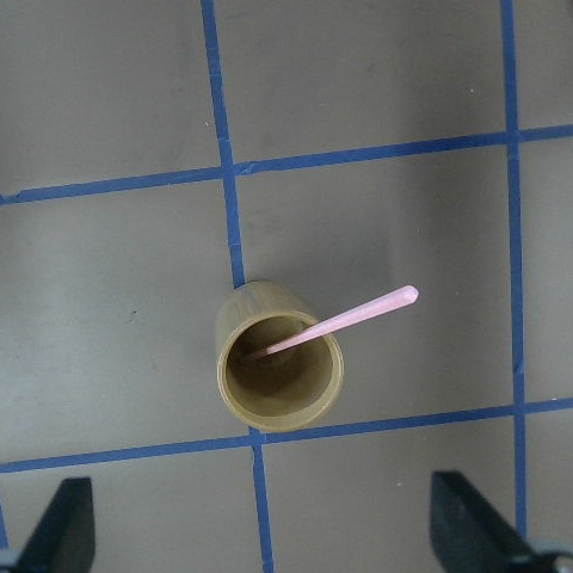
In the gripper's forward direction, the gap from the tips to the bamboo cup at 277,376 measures 0.285 m.
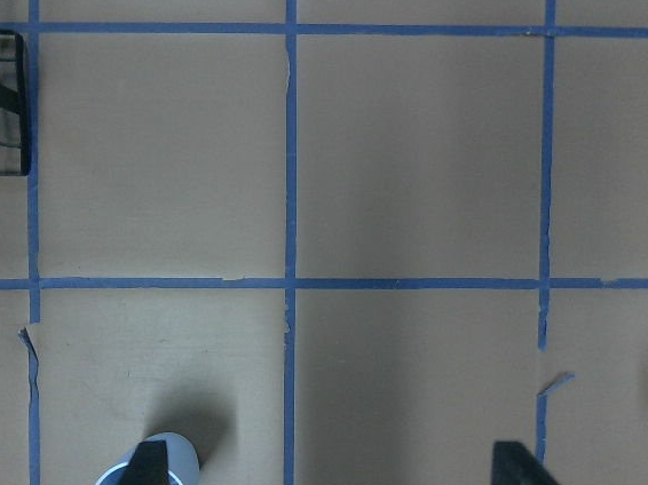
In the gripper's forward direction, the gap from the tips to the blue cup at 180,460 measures 0.280 m.
